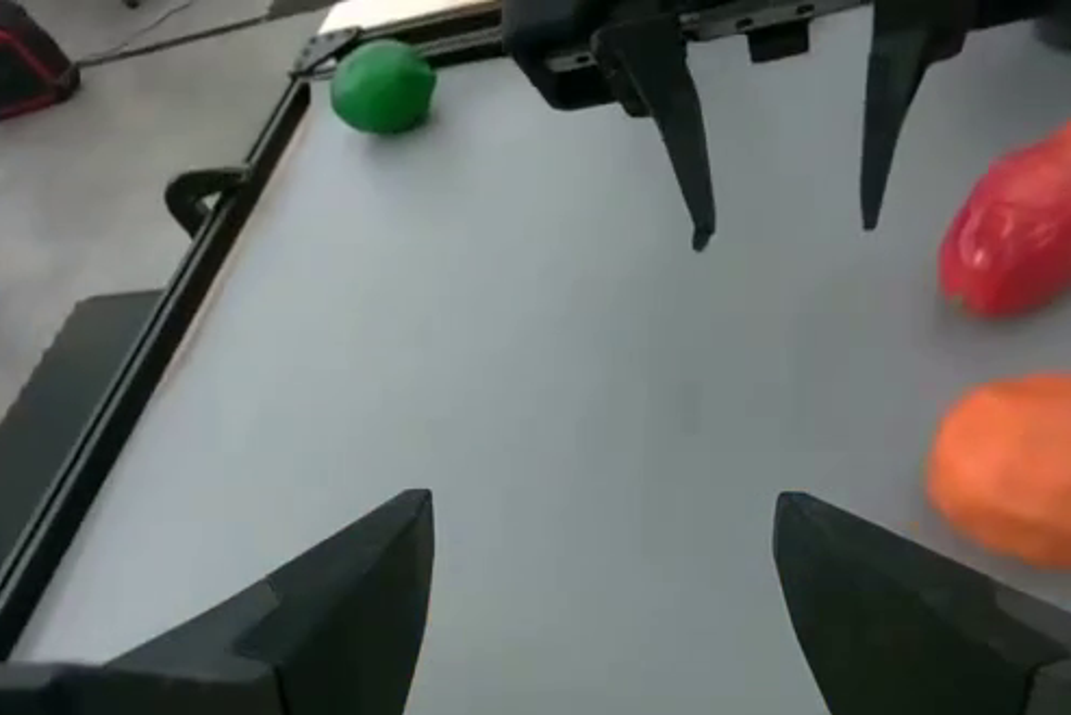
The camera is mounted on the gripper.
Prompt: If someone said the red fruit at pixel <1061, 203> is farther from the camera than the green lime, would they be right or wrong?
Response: wrong

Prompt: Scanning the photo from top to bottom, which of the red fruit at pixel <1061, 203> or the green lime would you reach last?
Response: the red fruit

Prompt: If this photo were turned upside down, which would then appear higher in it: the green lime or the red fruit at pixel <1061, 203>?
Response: the red fruit

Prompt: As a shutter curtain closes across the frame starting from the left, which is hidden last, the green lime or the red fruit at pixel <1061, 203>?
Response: the red fruit

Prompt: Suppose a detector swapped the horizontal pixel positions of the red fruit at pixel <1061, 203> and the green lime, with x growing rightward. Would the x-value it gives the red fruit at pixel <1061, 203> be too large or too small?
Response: too small

